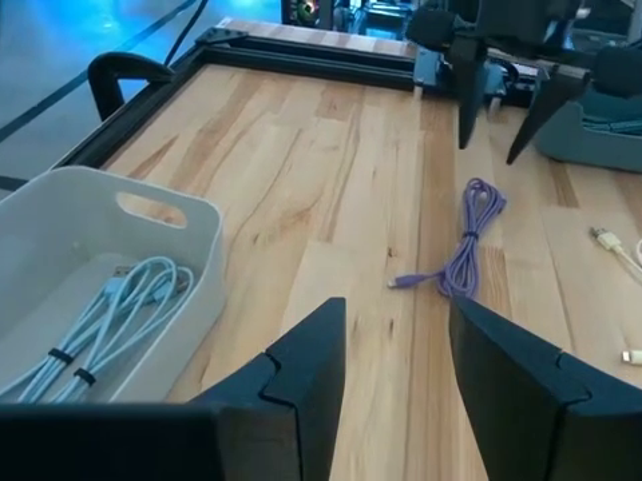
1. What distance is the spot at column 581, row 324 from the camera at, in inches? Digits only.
12.8
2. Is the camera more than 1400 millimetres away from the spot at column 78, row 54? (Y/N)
Y
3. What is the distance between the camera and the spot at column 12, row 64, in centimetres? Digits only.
271.9
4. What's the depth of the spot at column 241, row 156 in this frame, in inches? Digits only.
19.0
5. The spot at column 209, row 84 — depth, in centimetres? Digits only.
60.4
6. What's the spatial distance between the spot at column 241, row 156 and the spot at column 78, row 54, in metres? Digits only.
2.982
